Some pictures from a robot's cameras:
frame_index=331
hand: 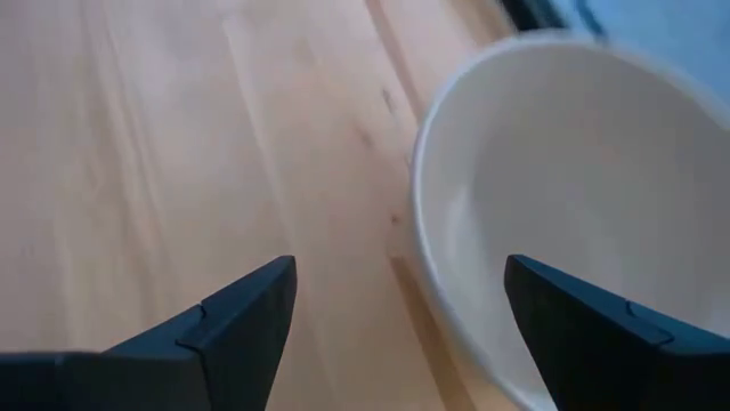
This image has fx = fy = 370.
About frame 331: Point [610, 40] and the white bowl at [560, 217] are 18.1 cm apart.
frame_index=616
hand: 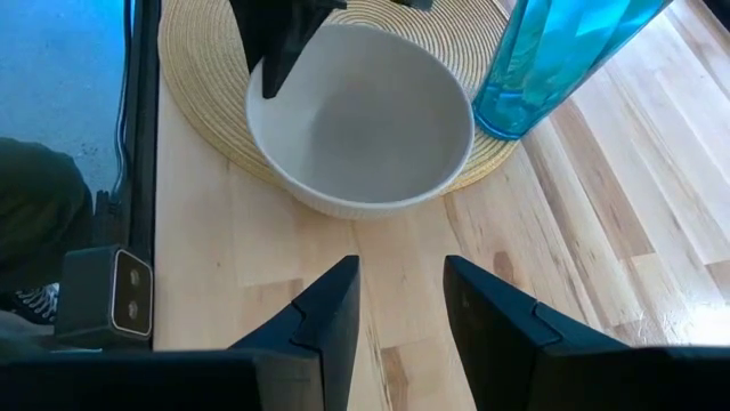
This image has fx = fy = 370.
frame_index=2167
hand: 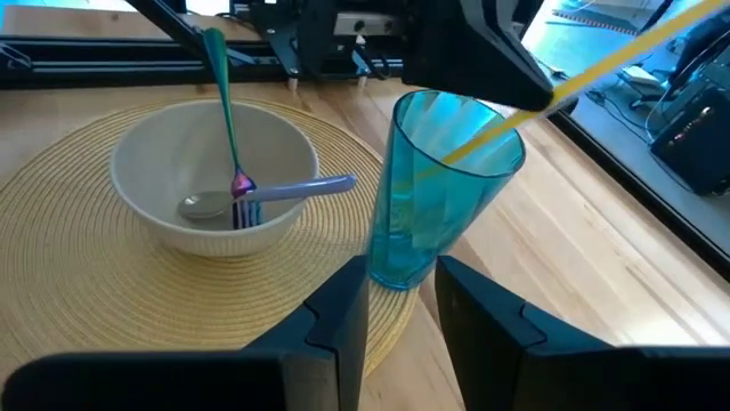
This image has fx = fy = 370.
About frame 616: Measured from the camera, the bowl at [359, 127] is 30.0 cm away.
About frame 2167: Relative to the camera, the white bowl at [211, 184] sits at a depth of 35.4 cm.
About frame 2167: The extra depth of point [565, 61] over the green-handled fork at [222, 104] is 283.2 cm.
